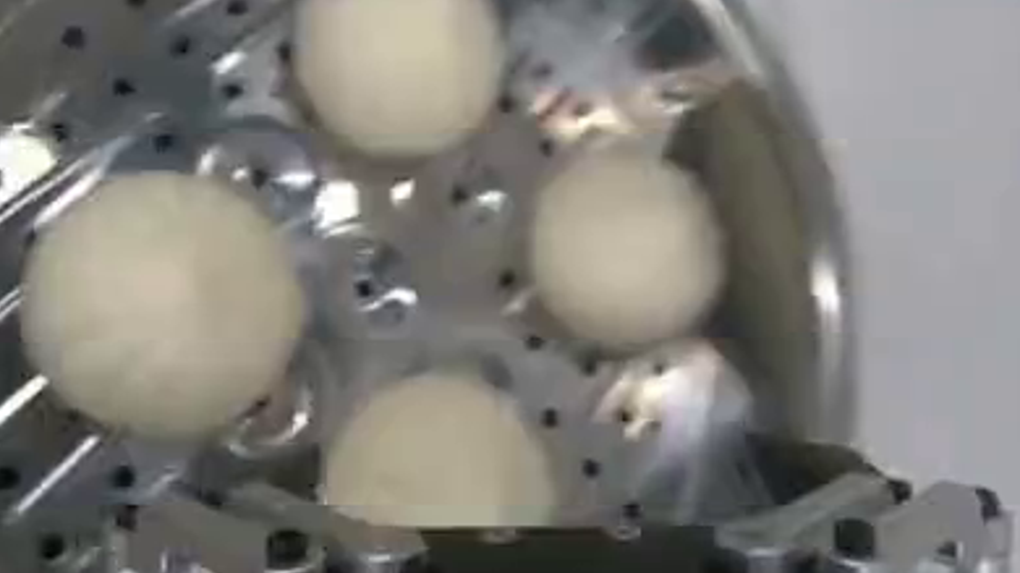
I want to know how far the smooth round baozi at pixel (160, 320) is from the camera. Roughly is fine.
About 22 cm.

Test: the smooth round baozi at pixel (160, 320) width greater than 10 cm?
No.

